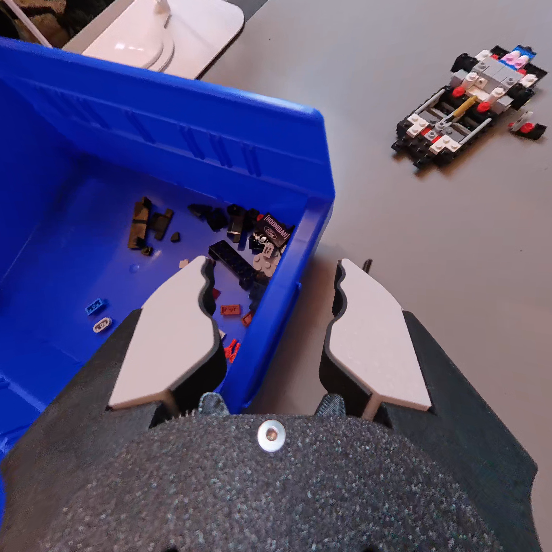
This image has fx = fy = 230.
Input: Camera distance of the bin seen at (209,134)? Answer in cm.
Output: 14.4 cm
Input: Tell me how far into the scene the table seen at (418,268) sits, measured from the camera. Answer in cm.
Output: 18.1 cm
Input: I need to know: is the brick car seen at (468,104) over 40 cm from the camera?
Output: No
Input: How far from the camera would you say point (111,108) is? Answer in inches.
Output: 6.5 in
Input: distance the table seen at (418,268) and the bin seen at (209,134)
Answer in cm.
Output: 17.8 cm
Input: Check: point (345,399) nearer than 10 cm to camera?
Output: Yes
